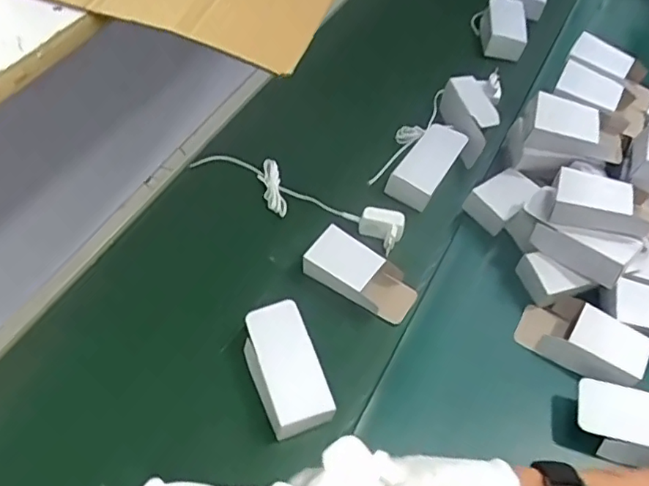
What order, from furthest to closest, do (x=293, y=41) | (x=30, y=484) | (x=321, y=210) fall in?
(x=321, y=210) → (x=30, y=484) → (x=293, y=41)

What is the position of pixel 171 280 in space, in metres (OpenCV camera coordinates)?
(-0.190, 0.047, 0.719)

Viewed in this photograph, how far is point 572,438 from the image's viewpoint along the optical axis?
2.159ft

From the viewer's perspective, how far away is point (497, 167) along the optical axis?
0.903 meters

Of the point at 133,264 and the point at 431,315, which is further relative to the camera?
the point at 431,315

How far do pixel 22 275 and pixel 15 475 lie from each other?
0.235 m

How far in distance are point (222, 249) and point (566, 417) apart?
1.547 ft

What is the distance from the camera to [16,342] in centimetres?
70.0

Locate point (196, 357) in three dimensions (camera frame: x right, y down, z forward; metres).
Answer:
(-0.153, 0.137, 0.695)

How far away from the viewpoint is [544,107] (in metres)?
0.817

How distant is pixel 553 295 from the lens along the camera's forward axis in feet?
2.412

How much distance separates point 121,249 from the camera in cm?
71.9

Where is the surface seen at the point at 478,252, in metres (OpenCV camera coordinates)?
(0.212, 0.014, 0.798)

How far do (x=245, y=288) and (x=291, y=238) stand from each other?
99 millimetres

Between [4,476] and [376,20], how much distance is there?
3.028 ft

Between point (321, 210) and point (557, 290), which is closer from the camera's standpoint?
point (557, 290)

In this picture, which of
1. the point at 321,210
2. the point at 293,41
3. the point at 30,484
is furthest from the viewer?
the point at 321,210

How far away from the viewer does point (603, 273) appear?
72.9cm

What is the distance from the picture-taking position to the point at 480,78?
983 mm

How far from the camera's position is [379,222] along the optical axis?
0.794 m

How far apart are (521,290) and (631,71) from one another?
1.305 ft

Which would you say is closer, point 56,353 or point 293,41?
point 293,41

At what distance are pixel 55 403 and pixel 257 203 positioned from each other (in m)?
0.368
